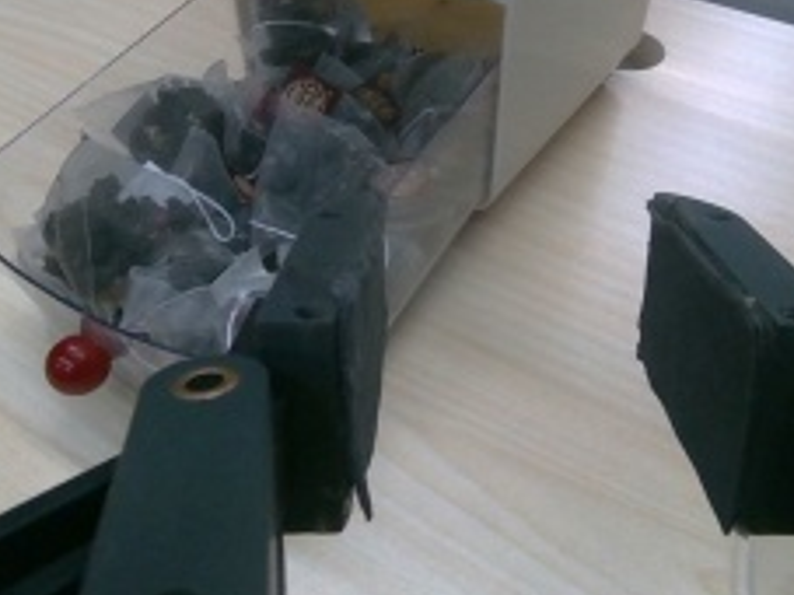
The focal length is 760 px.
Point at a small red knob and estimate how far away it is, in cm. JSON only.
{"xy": [78, 362], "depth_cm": 21.3}
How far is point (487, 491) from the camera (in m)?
0.225
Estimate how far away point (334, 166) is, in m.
0.257
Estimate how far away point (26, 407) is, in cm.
24.2
